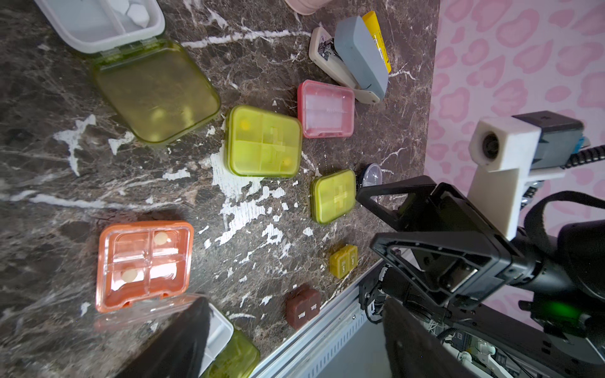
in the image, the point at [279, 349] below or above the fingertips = below
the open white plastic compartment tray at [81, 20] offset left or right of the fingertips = left: 14.2 cm
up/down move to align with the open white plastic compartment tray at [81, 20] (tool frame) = up: 11.8 cm
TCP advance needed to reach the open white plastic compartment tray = 11.0 cm
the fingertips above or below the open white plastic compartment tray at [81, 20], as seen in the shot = below
